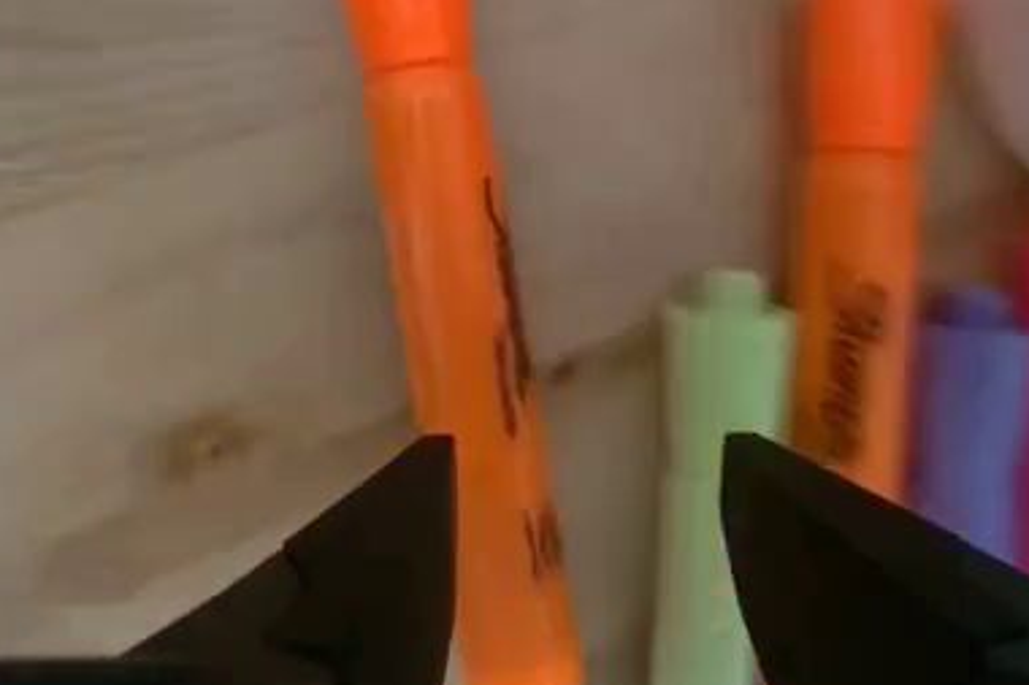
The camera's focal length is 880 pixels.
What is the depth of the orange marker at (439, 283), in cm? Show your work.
Physical span ≈ 1.6 cm
Opposite edges: (396, 291), (514, 271)
Span in pixels = √((514 - 396)² + (291 - 271)²) = 120 px
Distance from the camera = focal length × physical span / span in pixels = 880 × 1.6 / 120 = 11.7 cm
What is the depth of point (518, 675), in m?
0.123
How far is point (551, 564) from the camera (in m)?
0.124
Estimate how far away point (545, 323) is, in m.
0.138
